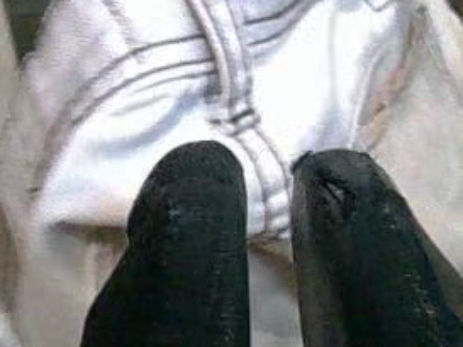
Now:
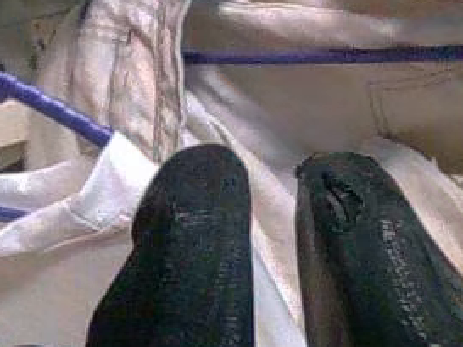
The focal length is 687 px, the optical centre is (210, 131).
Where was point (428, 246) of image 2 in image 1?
on the gripper
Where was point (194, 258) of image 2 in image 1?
on the gripper
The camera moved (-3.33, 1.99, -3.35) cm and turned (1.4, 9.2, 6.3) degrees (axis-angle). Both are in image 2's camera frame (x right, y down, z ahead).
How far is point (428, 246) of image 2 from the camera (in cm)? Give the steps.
In image 1: it moves with the camera, so can't triangulate
Depth by eye: about 7.3 cm
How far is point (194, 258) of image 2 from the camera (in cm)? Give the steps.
In image 1: it moves with the camera, so can't triangulate
Depth by eye: about 7.0 cm
